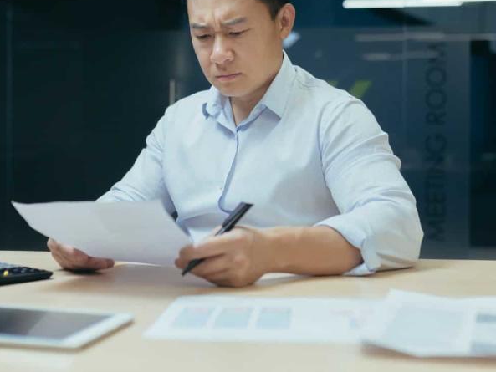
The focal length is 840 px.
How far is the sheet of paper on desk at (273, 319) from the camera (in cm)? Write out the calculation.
Opposite edges: (158, 317), (365, 320)
Physical size ≈ 26.6 cm
Apparent size = √((365 - 158)² + (320 - 317)²) = 207 px
Depth = focal length · physical size / apparent size = 840 · 26.6 / 207 = 107.9 cm
